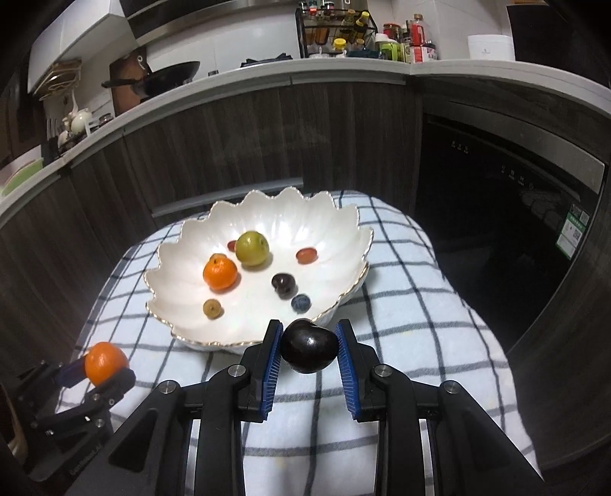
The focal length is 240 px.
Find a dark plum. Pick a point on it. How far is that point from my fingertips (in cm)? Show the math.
Where the fingertips would meet: pixel (310, 327), depth ≈ 12.9 cm
Dark plum: pixel (309, 345), depth ≈ 10.1 cm
Ahead = object depth - fingertip depth = 10.1 - 12.9 = -2.8 cm
Right of the fingertips ≈ -0.1 cm
Down from the fingertips ≈ 0.1 cm
Distance = √(ahead² + right² + down²) = √((-2.8)² + (-0.1)² + 0.1²) = 2.8 cm
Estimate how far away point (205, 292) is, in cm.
29.6
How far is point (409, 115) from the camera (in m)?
0.605
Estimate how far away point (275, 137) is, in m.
0.637
